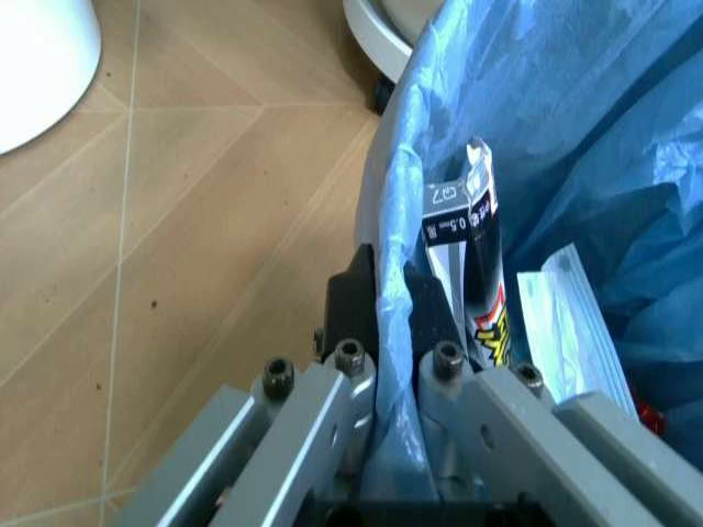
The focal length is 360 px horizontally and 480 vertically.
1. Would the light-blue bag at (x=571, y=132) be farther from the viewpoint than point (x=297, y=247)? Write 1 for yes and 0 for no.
0
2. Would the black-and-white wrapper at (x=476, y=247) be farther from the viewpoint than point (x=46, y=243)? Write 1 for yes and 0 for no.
0
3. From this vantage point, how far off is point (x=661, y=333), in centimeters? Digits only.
18.5
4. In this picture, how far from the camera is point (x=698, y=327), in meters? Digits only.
0.172
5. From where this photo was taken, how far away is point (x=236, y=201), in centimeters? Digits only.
50.3
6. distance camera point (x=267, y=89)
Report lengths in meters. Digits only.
0.595
